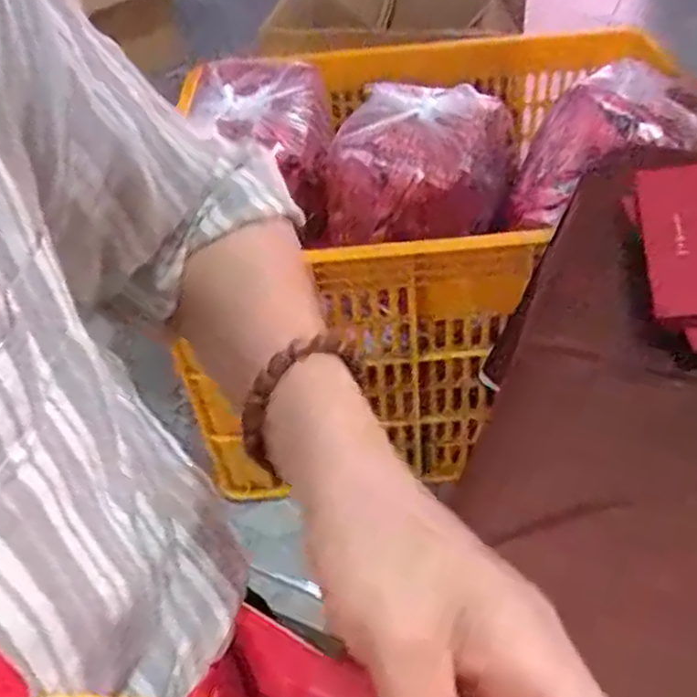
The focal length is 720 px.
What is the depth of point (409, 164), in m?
0.738
